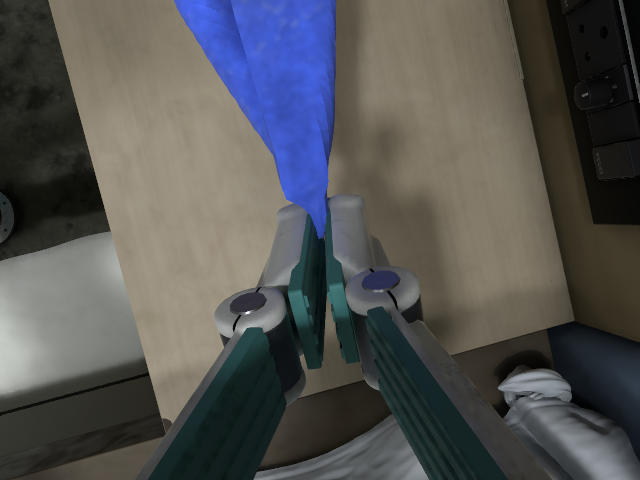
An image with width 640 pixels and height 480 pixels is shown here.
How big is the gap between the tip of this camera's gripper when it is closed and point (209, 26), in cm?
8.8

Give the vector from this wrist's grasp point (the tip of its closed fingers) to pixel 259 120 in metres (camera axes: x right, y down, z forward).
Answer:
(-0.023, -0.045, 0.015)

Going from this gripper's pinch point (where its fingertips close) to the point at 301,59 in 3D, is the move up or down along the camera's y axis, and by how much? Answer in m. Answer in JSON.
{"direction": "up", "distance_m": 0.064}

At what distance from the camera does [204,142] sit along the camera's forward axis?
1.479 ft

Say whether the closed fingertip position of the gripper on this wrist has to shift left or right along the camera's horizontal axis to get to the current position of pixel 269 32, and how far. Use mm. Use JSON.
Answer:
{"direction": "left", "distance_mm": 19}

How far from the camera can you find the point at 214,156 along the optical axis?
0.452 meters

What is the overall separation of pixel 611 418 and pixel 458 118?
0.275m

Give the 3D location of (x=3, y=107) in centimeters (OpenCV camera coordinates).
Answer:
(-47.5, -19.9, 82.1)

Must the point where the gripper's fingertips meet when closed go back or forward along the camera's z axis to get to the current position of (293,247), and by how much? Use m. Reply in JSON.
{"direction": "back", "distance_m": 0.022}

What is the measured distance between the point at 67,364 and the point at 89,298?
0.108 meters

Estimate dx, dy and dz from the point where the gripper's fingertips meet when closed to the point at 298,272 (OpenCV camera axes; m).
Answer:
(-0.007, 0.004, -0.034)

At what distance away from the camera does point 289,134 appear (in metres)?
0.173

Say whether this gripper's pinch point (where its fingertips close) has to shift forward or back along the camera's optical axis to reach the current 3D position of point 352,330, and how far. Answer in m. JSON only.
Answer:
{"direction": "back", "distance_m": 0.038}

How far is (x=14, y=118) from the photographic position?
2.701 feet

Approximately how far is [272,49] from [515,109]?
353 mm

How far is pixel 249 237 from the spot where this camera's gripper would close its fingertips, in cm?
29.2

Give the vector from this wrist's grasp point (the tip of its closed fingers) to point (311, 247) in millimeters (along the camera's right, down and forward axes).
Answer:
(-4, -2, -18)

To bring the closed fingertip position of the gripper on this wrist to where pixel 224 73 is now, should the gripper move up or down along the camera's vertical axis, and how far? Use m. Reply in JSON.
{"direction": "up", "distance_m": 0.062}

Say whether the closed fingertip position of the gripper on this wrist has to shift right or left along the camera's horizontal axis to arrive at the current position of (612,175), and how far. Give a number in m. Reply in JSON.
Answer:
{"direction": "right", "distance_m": 0.194}

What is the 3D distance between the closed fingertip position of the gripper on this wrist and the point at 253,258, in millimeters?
292
